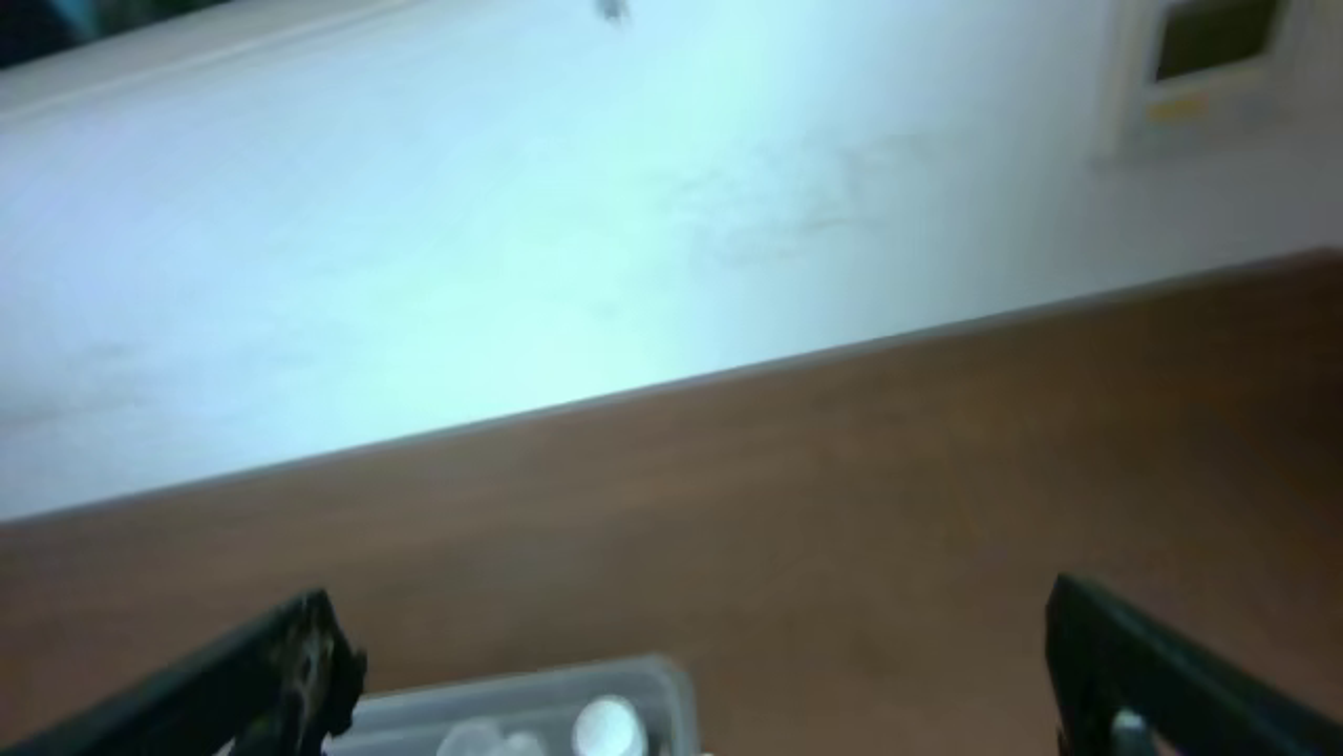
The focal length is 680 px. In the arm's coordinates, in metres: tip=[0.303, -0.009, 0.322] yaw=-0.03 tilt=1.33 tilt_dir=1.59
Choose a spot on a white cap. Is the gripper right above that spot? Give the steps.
White cap: at (613, 723)
Spot straight below the gripper: below the picture
Error right in the picture ≈ -0.073 m
Error up in the picture ≈ 0.089 m
Picture right, in the arm's axes = (cos(yaw), sin(yaw)) = (cos(-0.03), sin(-0.03)) = (1.000, -0.030)
Picture up, in the arm's axes = (-sin(yaw), cos(yaw)) = (0.030, 1.000)
Move = error right × picture right + error up × picture up = -0.073 × (1.000, -0.030) + 0.089 × (0.030, 1.000) = (-0.070, 0.091) m
Goal = tip + move = (0.303, -0.009) + (-0.070, 0.091) = (0.233, 0.082) m
Length of the move = √((-0.070)² + 0.091²) = 0.115 m
Lined up (within 0.02 m)? 0.115 ≥ 0.02, so no
